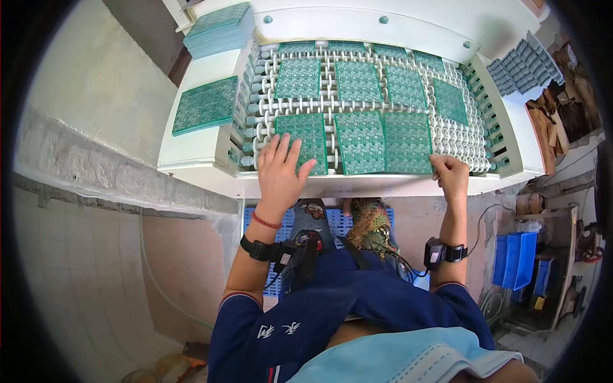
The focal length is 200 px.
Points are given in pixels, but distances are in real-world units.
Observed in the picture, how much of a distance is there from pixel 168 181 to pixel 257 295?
22.68 inches

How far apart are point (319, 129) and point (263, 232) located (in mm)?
236

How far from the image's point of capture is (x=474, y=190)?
0.647 metres

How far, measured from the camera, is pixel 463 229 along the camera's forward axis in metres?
0.302

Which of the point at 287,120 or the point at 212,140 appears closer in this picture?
the point at 212,140

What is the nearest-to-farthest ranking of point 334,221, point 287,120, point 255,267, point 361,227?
point 255,267
point 287,120
point 361,227
point 334,221

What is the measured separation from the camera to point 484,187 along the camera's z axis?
600 millimetres

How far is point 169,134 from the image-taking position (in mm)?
304

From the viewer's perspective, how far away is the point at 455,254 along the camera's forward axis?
308mm

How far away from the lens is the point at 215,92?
308 millimetres

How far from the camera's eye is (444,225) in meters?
0.334

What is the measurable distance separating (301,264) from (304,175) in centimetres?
23.4

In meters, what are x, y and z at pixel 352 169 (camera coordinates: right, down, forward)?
(0.076, -0.047, 0.381)

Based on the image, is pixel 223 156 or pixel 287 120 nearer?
pixel 223 156

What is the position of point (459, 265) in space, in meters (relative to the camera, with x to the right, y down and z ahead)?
(0.310, 0.154, 0.311)

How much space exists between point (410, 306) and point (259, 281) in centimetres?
28.5

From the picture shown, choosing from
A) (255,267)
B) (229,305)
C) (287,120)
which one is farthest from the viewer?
(287,120)

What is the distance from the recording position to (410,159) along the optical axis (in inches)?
14.37

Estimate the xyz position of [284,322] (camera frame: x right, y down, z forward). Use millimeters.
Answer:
(-39, 180, 230)

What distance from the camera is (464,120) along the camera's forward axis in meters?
0.396

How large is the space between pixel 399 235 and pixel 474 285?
107.7 cm

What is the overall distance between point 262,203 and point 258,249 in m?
0.088

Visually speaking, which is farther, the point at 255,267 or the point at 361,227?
the point at 361,227
